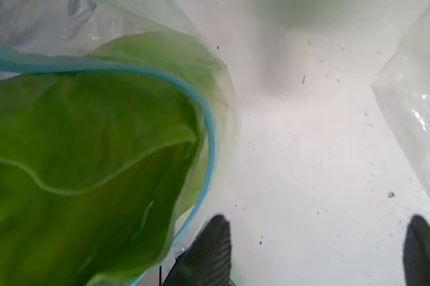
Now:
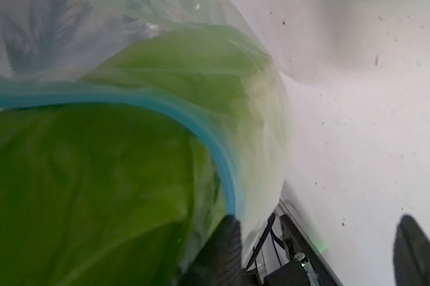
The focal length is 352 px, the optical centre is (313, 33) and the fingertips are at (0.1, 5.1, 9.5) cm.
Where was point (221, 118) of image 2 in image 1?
[205, 91]
